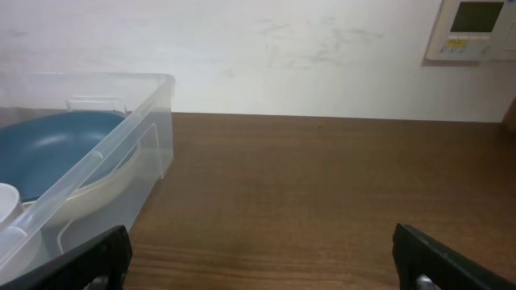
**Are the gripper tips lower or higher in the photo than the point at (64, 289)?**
In the photo, the gripper tips appear higher than the point at (64, 289).

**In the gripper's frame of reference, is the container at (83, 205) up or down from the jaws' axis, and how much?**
It's 6.7 cm down in the gripper's frame.

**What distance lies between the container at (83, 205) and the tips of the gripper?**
approx 19.1 cm

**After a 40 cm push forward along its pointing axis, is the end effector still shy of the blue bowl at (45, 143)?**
no

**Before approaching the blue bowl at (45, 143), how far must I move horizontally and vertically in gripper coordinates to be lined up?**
It's 32.0 cm left and 9.1 cm down.

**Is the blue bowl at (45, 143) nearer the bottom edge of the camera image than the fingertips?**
No.

